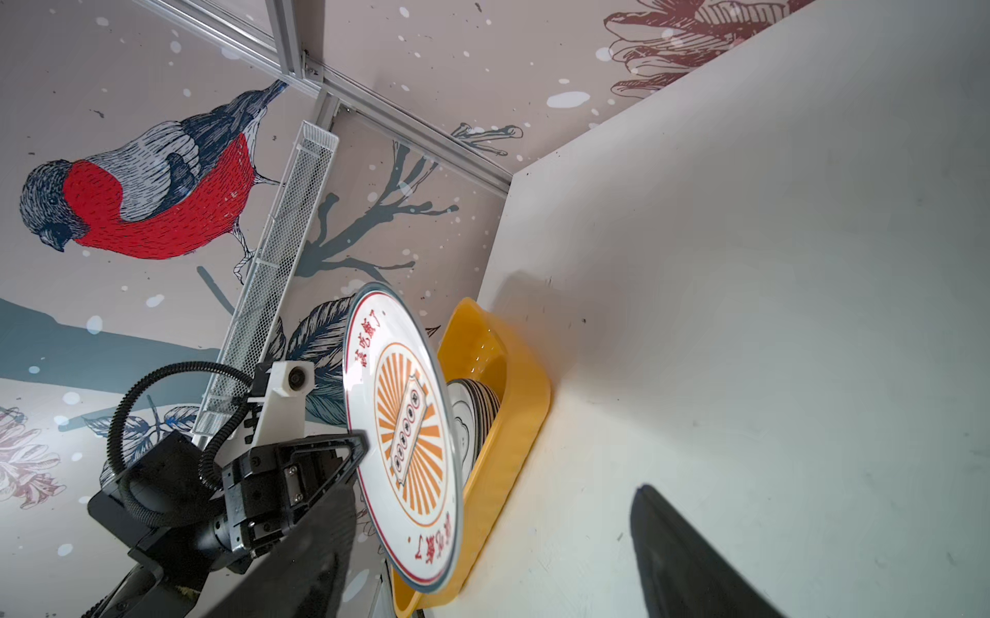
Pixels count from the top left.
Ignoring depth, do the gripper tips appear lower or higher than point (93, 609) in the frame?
Higher
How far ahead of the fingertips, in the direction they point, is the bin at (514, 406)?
0.212m
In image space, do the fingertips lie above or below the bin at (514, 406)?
Below
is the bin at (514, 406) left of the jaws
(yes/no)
No
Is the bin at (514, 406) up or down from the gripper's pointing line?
Down
